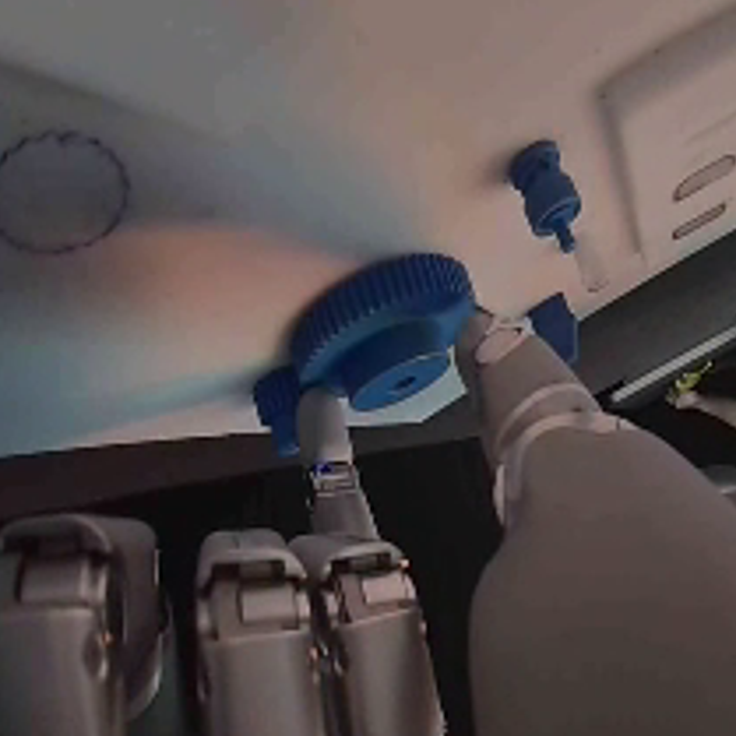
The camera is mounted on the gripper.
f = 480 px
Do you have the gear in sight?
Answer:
Yes
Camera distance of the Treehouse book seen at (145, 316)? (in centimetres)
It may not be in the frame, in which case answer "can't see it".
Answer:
can't see it
